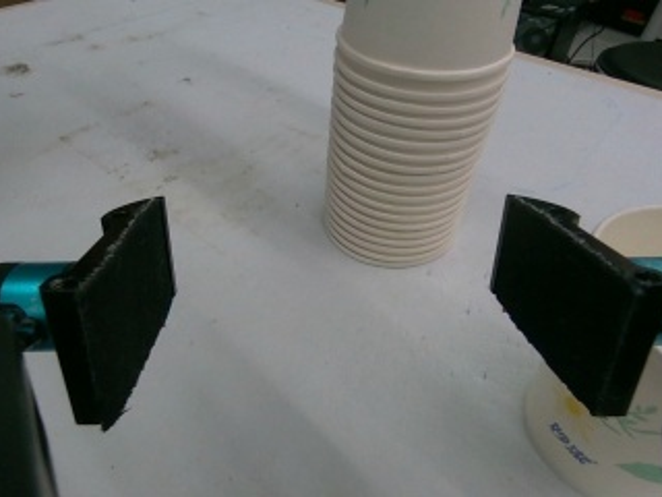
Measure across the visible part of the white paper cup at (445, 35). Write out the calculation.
Physical span: about 6.3 cm
Opposite edges: (342, 35), (514, 35)
Apparent span = 514 - 342 = 172 px
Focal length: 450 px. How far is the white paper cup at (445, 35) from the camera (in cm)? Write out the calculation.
Distance from the camera = focal length * physical span / apparent span = 450 * 6.3 / 172 = 16.5 cm
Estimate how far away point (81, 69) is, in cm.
39.7
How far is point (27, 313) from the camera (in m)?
0.08
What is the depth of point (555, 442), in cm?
15.2
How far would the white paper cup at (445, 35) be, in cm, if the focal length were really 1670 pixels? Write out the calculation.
Distance from the camera = focal length * physical span / apparent span = 1670 * 6.3 / 172 = 61.2 cm
